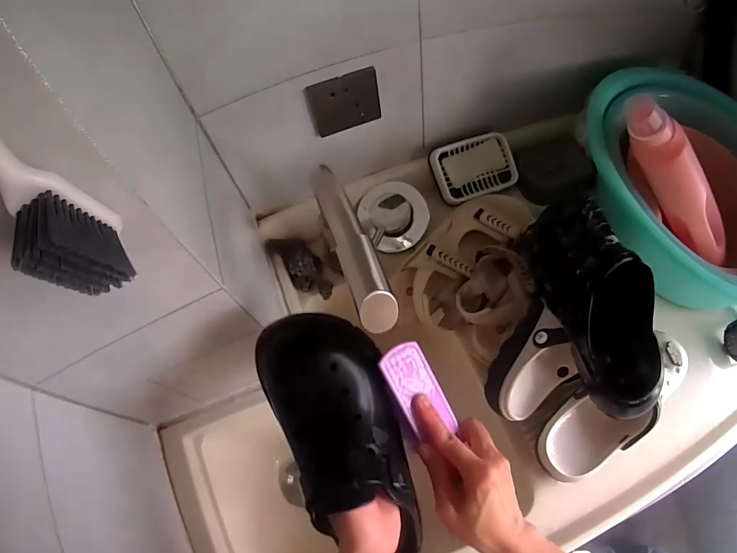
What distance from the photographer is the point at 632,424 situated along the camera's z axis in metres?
0.46

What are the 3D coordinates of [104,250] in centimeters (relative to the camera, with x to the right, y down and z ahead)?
(-14.2, -1.8, 20.5)

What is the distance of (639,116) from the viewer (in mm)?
416

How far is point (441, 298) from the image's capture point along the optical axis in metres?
0.58

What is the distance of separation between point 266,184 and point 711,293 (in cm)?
61.1

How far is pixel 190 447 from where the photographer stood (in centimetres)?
53.3

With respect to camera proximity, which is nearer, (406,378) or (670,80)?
(406,378)

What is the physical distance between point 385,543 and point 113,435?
1.174 feet

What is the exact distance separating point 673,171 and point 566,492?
1.393ft

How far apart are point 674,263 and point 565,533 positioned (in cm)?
36.7

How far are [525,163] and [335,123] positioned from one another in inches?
13.16

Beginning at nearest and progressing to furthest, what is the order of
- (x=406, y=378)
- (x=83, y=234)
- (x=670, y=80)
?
1. (x=83, y=234)
2. (x=406, y=378)
3. (x=670, y=80)

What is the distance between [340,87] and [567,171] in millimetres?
420

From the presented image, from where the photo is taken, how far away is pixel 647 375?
0.36m

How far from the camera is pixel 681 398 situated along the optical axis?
48.1 centimetres

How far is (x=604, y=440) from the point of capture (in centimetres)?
45.5

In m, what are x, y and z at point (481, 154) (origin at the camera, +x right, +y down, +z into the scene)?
(0.172, -0.190, 0.639)

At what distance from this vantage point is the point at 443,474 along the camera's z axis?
337mm

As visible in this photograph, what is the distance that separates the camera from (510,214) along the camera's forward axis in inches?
22.95

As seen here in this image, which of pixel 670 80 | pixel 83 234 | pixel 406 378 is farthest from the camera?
pixel 670 80

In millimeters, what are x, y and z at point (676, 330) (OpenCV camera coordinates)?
(447, 67, 515)

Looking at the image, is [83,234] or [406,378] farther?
[406,378]
